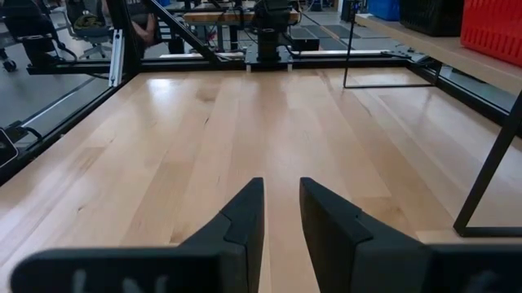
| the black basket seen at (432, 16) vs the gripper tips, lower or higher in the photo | higher |
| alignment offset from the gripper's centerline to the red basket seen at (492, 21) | right 19.3 centimetres, up 7.8 centimetres |
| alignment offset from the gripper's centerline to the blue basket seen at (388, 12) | right 19.4 centimetres, up 11.1 centimetres |
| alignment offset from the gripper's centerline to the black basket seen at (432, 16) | right 19.6 centimetres, up 9.2 centimetres |
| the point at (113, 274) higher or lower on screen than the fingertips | lower |
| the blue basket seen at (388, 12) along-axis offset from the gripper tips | 37.4 centimetres |
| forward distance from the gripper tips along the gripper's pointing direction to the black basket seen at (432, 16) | 25.4 centimetres |
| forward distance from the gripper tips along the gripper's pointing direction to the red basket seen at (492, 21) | 16.0 centimetres |
